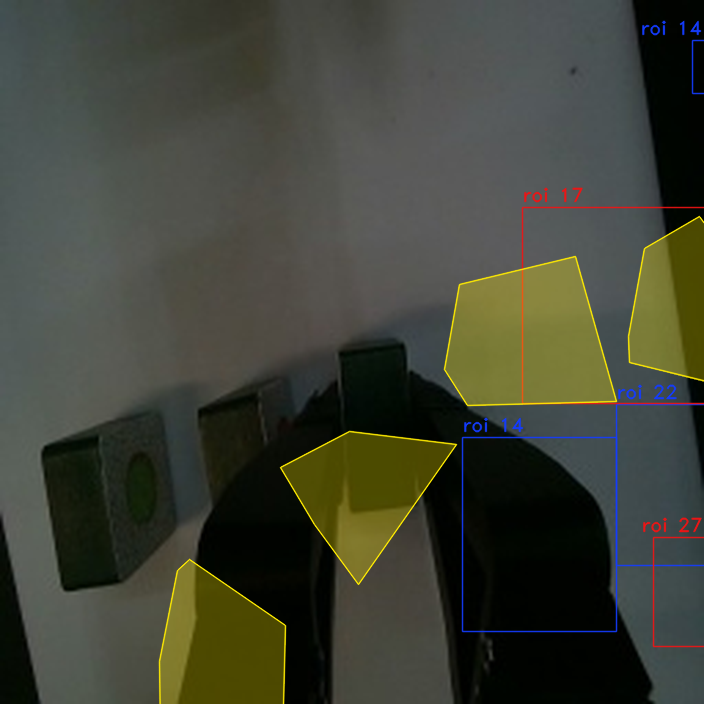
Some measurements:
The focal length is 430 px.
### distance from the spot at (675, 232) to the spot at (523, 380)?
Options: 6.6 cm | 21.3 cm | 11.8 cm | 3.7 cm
6.6 cm

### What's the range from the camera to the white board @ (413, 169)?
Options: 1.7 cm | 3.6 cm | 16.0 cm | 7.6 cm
16.0 cm

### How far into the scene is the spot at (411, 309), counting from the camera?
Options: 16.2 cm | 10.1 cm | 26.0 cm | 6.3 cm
16.2 cm

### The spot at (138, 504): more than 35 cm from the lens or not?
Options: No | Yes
No

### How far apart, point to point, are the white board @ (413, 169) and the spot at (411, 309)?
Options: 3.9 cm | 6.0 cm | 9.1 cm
3.9 cm

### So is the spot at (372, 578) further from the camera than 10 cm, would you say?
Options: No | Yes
Yes

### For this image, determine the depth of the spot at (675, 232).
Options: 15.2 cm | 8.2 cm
15.2 cm

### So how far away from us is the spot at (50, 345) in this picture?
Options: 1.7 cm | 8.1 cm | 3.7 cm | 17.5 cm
17.5 cm

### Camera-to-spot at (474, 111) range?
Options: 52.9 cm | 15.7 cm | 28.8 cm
15.7 cm

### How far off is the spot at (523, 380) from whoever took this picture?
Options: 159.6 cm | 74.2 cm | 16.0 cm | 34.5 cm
16.0 cm

